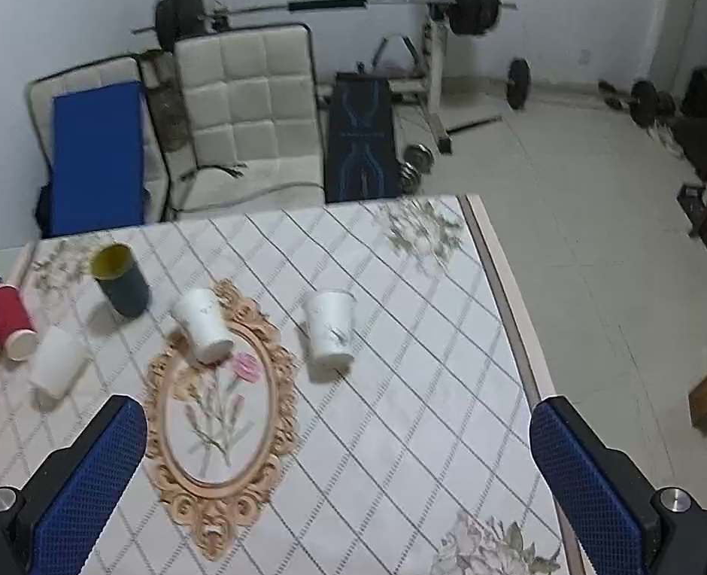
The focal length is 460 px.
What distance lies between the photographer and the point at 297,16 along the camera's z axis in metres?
2.039

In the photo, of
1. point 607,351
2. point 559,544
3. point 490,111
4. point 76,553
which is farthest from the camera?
point 490,111

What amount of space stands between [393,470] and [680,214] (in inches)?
85.76

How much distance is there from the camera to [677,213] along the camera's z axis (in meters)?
1.893

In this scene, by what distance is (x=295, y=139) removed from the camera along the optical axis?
4.500 feet

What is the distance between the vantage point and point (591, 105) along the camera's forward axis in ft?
8.278

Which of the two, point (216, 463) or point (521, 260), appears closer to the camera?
point (216, 463)

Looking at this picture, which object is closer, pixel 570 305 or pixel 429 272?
pixel 429 272

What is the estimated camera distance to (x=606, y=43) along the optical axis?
2277 mm

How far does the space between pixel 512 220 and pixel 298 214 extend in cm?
131.0

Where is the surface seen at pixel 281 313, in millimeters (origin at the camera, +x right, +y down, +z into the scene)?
(-106, 39, 676)

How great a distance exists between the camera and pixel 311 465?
1.748 feet

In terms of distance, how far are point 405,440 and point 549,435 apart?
478 millimetres

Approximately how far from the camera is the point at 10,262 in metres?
0.755

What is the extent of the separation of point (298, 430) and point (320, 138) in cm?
104.0

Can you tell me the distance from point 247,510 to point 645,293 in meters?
1.721

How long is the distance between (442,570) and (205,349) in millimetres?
408

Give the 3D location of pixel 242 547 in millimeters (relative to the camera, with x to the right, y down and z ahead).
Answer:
(-125, 304, 465)

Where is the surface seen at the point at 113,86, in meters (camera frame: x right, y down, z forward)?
(-0.697, -0.581, 1.121)

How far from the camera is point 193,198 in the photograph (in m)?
1.314

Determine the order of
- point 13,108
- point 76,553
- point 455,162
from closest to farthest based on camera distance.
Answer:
point 76,553 < point 13,108 < point 455,162

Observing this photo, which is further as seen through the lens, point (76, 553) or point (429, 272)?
point (429, 272)

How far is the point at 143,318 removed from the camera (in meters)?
0.669
